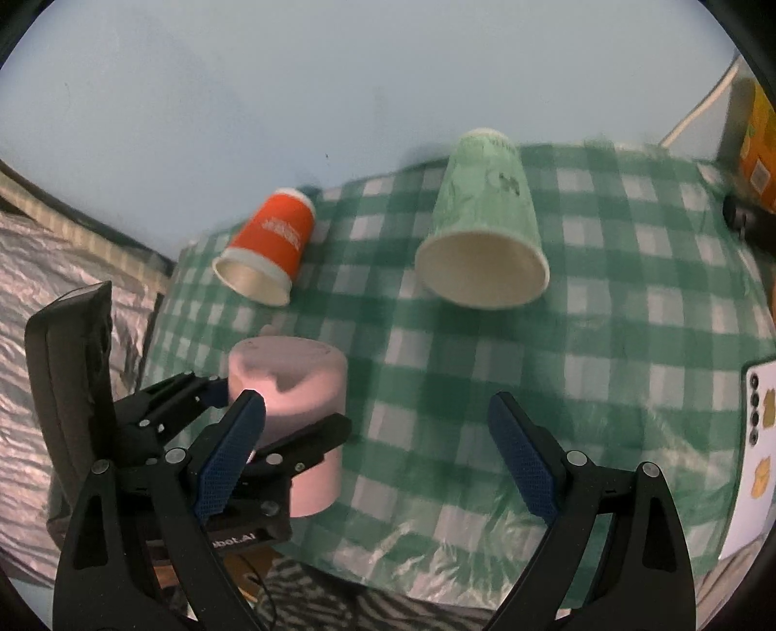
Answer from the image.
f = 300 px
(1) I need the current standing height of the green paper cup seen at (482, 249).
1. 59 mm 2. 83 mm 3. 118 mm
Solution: 2. 83 mm
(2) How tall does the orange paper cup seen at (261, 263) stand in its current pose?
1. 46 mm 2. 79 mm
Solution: 2. 79 mm
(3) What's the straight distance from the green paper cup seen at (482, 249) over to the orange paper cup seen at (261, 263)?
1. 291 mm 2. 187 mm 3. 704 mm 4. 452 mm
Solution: 2. 187 mm
